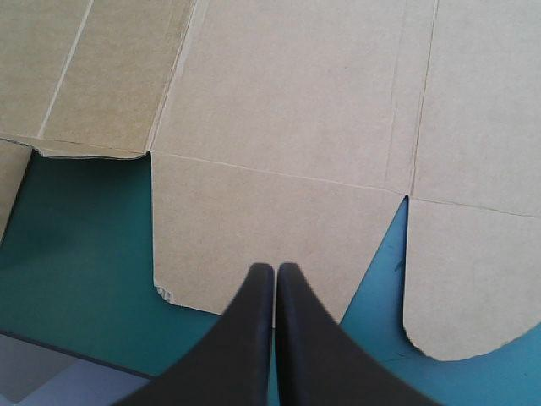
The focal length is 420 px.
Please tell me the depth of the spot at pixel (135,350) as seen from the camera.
11 in
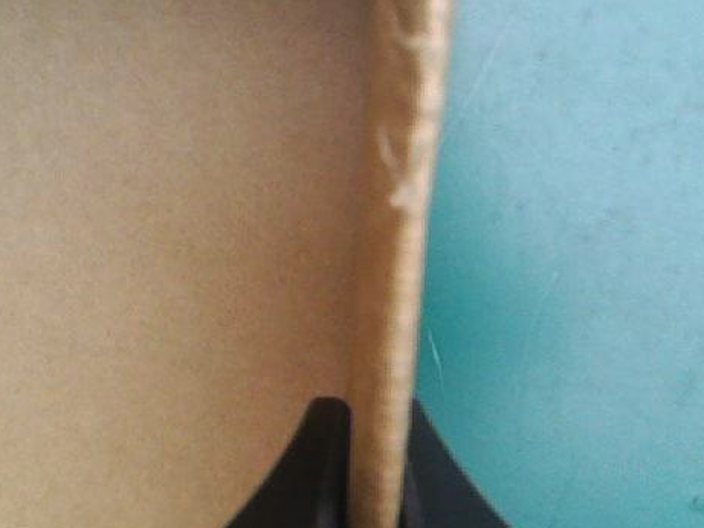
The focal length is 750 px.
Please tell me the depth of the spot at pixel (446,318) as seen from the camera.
7 in
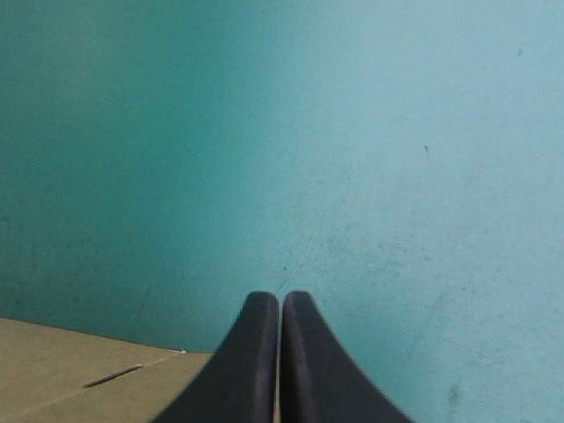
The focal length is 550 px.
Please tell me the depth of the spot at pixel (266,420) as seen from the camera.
3 in
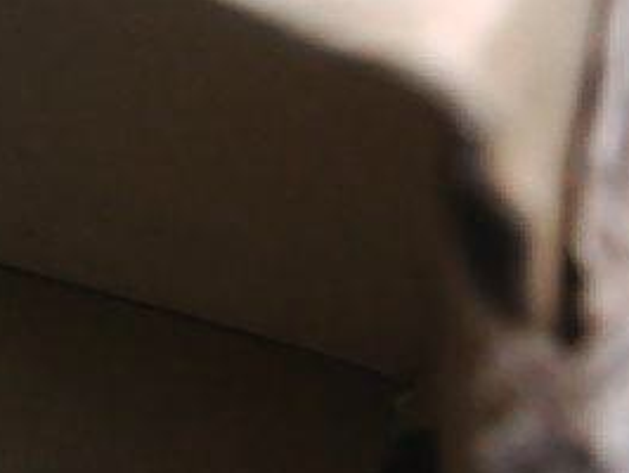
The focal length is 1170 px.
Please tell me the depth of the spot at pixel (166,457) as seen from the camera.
9 in
